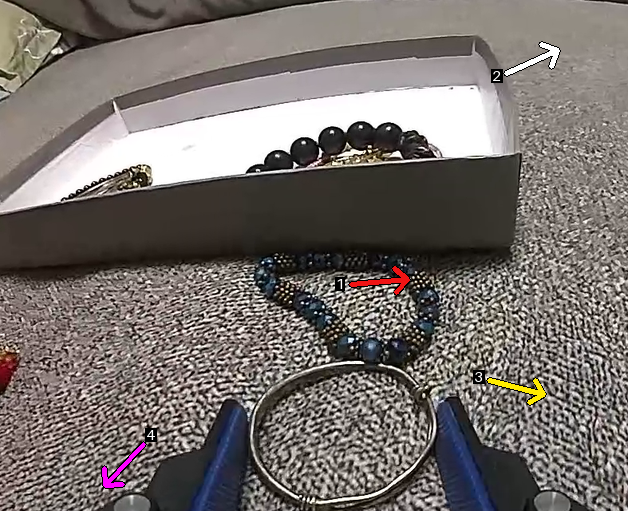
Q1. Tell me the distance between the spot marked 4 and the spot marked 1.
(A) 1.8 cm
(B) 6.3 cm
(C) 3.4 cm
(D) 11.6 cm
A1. D

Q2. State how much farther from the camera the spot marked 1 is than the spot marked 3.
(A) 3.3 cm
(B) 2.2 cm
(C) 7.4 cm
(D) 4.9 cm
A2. D

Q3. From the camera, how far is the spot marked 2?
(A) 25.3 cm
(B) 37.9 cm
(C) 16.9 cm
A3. B

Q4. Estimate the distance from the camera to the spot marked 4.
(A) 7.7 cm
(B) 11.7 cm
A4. B

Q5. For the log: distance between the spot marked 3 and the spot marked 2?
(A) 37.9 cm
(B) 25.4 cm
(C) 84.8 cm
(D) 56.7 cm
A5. A

